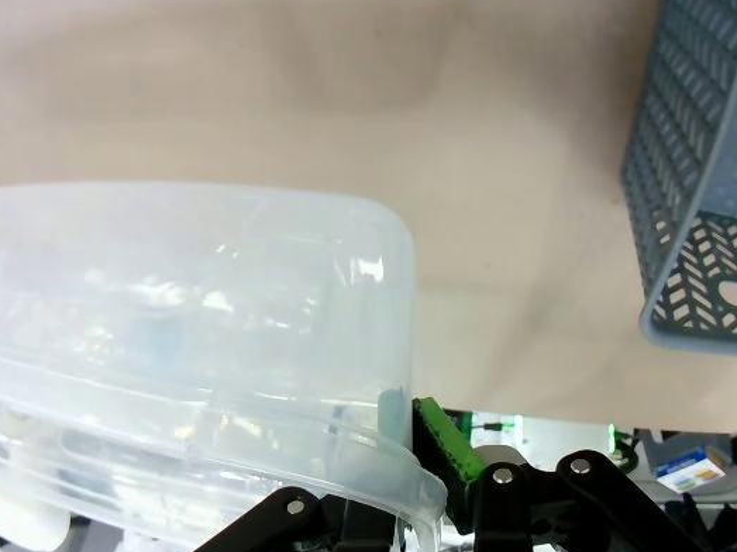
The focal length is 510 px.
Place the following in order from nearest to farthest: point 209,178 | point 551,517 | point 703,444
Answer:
point 551,517, point 209,178, point 703,444

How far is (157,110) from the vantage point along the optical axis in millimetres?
334

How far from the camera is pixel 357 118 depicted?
319 mm

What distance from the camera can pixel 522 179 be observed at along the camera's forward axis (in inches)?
12.82

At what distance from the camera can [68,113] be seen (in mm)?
343

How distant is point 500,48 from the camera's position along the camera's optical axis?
10.56 inches

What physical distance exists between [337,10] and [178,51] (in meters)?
0.111

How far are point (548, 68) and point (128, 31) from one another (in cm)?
27.1

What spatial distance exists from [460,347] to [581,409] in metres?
0.165

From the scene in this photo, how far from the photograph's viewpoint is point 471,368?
475 mm

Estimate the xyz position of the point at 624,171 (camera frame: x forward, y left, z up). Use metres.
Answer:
(0.300, -0.166, 0.071)

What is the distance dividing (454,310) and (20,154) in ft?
1.366

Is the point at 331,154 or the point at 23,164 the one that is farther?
the point at 23,164

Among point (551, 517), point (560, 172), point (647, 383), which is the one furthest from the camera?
point (647, 383)

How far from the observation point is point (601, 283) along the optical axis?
37.4cm

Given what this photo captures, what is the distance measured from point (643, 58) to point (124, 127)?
357mm

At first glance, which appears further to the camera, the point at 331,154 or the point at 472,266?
the point at 472,266

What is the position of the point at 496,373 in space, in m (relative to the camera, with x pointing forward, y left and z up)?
(0.476, -0.123, -0.094)

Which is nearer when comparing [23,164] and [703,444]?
[23,164]

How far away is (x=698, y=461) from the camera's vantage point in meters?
1.308

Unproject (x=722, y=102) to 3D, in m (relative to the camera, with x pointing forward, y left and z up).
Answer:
(0.161, -0.139, 0.073)

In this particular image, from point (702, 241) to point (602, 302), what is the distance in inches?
4.46

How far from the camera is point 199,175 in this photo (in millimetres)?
370
